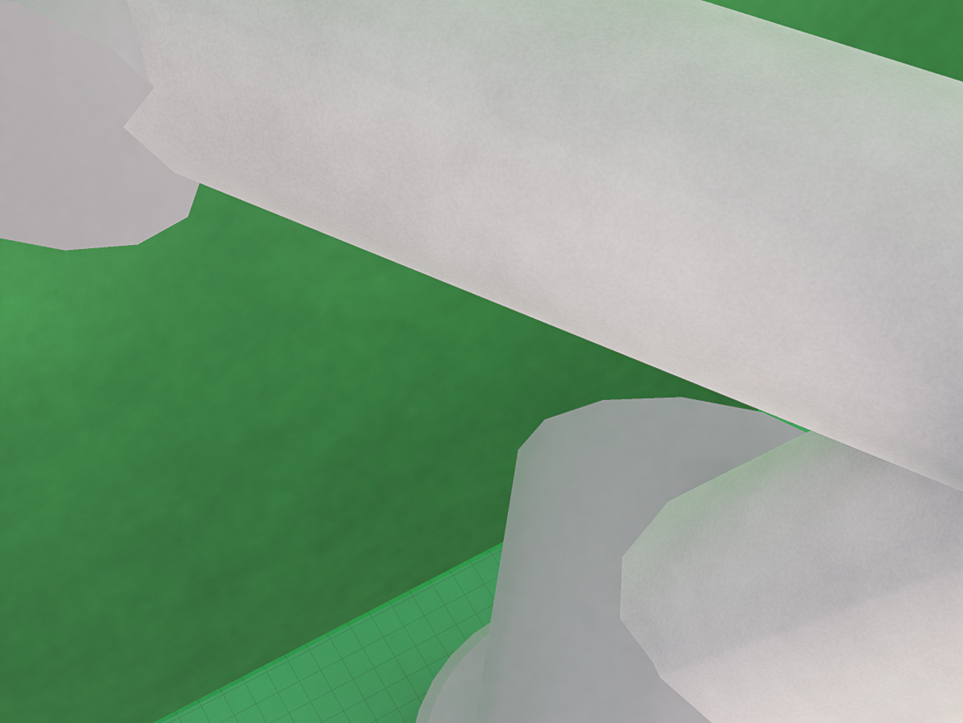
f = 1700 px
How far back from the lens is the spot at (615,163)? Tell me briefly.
Estimated at 306 mm.
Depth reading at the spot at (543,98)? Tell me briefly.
Maybe 313 mm.
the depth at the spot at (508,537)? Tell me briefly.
Close to 446 mm.
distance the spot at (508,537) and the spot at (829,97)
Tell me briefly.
Around 181 mm.
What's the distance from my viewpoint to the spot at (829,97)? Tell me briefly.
Looks like 300 mm.
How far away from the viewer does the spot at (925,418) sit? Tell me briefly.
Depth: 294 mm.
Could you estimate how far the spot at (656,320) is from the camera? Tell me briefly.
Somewhere near 314 mm.
